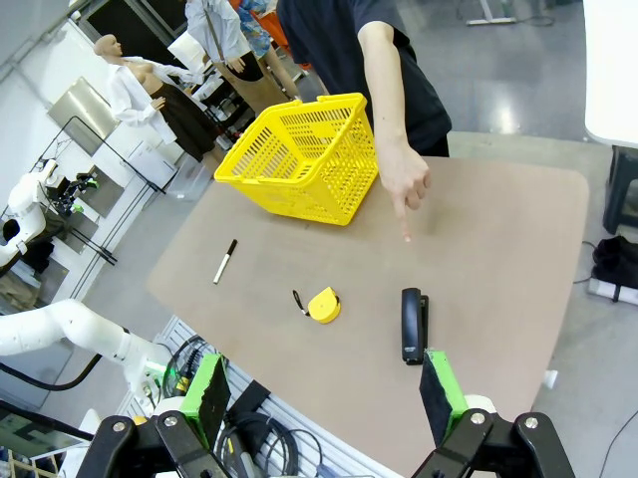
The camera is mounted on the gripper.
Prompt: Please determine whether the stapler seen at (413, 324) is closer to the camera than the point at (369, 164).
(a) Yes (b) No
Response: (a)

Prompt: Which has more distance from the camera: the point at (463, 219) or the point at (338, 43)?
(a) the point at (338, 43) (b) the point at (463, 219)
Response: (a)

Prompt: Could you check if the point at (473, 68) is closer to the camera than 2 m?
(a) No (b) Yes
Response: (a)

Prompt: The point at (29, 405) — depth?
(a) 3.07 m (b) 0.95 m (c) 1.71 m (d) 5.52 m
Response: (a)

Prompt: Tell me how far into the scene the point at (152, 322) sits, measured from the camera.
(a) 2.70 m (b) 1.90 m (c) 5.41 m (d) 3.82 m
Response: (a)

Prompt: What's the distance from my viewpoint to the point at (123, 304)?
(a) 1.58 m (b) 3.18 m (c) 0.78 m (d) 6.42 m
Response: (b)

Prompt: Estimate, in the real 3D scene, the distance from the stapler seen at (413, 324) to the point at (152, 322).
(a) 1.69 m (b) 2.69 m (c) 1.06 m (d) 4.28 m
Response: (b)

